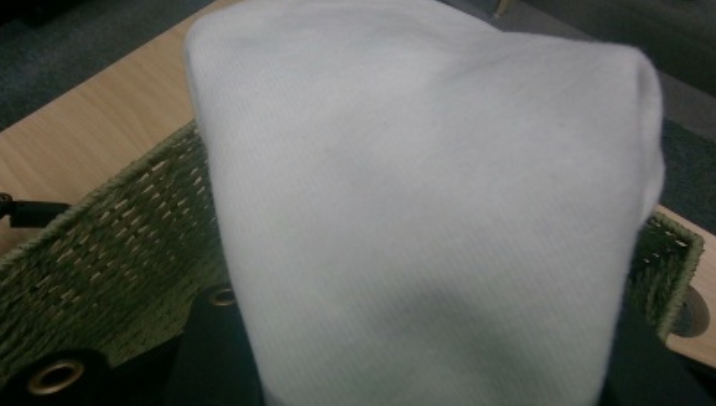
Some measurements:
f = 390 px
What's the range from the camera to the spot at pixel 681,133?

approx. 1.199 metres

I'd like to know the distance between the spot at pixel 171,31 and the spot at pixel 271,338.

approx. 0.462 metres

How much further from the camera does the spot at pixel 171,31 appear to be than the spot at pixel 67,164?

approx. 0.085 metres

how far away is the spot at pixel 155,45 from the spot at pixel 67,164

approx. 0.158 metres

